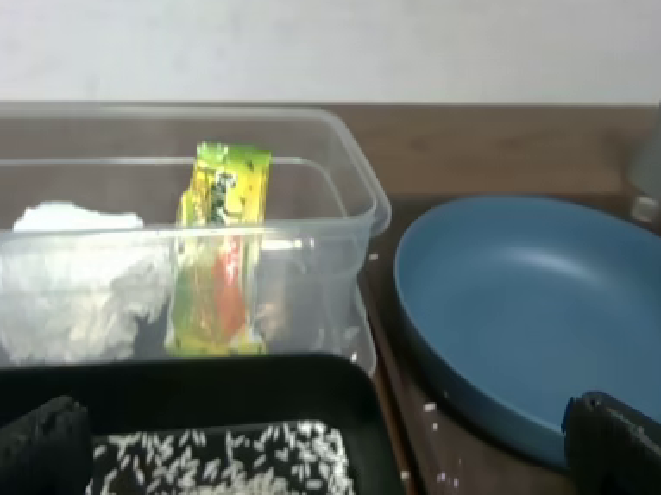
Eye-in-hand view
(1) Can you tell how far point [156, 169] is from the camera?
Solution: About 0.346 m.
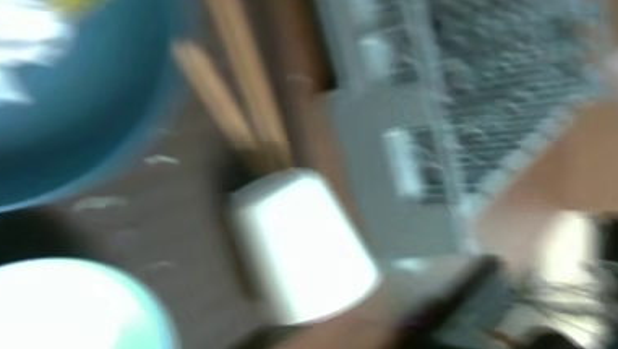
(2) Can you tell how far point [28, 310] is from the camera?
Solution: About 0.270 m.
